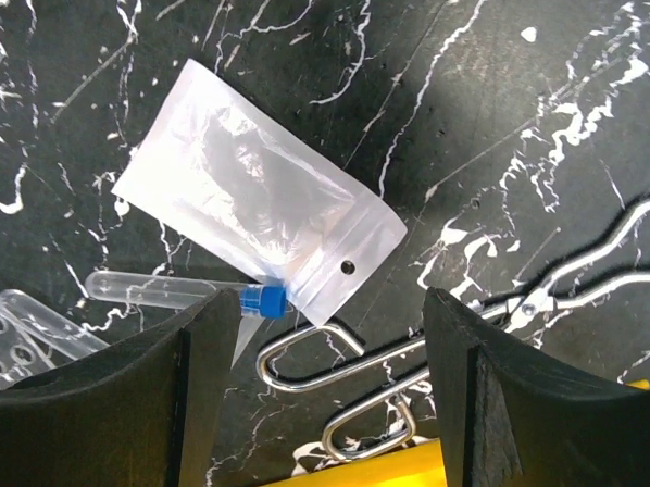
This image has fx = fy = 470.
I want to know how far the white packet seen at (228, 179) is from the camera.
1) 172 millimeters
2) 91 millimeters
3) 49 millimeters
1
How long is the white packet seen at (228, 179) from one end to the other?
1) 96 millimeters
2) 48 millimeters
1
